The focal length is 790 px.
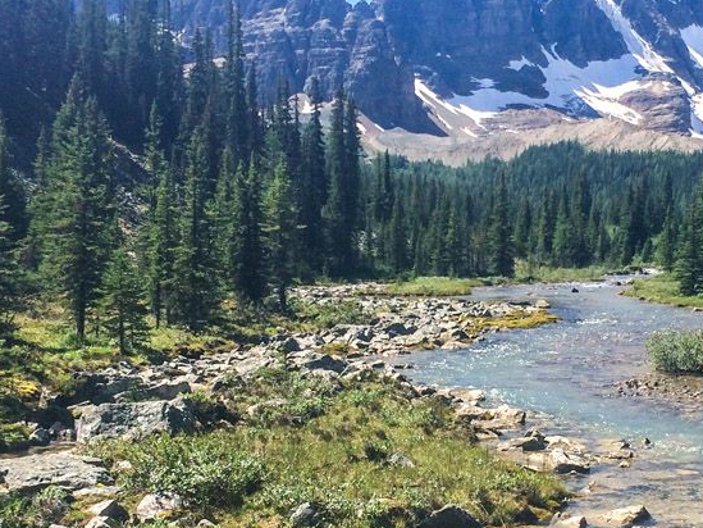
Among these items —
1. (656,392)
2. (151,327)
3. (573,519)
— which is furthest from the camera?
(151,327)

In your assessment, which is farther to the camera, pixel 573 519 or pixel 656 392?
pixel 656 392

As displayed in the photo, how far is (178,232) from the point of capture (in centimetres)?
5291

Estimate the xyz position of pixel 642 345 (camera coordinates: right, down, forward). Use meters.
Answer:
(16.69, 4.71, 43.02)

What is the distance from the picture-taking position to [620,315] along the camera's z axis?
59.1 meters

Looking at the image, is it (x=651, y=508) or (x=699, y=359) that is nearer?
(x=651, y=508)

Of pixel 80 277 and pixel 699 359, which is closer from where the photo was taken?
pixel 699 359

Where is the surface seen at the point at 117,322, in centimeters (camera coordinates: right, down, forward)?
(-1155, 304, 4303)

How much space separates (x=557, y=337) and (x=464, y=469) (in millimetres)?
30839

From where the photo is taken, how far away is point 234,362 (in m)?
37.7

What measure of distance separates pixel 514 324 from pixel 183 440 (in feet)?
122

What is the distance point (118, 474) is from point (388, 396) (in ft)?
36.7

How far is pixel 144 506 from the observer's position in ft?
52.2

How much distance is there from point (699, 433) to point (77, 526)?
17.6 metres

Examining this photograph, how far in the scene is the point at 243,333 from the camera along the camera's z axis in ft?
161

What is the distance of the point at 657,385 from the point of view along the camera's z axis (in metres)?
31.0

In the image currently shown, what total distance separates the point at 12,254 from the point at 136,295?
264 inches

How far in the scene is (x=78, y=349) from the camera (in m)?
39.3

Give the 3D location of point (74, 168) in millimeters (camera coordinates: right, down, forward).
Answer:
(-15030, -5275, 48013)

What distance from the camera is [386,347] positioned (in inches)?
1755

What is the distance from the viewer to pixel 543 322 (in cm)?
5530

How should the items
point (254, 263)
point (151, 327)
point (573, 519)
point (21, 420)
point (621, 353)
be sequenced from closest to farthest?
point (573, 519) → point (21, 420) → point (621, 353) → point (151, 327) → point (254, 263)

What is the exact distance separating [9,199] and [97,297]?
2461 cm
